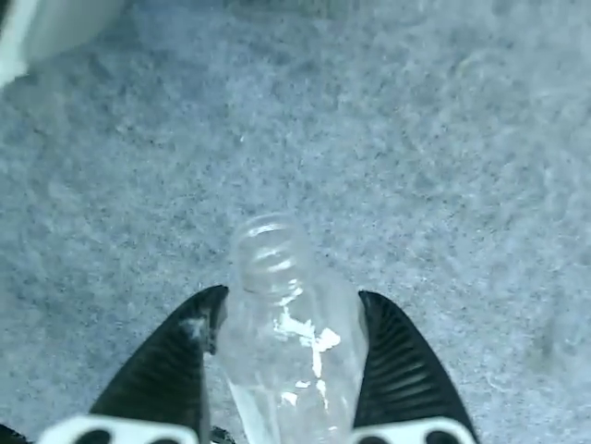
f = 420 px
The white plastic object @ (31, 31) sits 156 millimeters from the camera.
